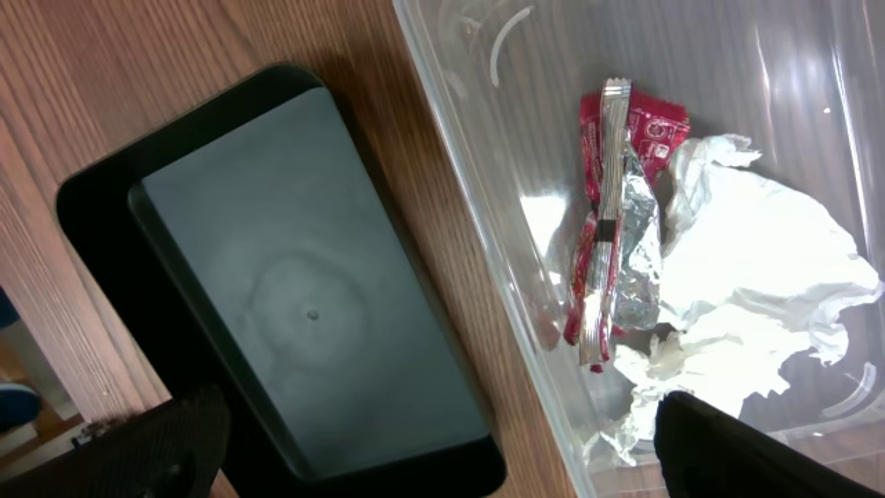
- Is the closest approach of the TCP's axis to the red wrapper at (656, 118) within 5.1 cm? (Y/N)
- N
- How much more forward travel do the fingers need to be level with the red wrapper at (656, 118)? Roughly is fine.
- Approximately 13 cm
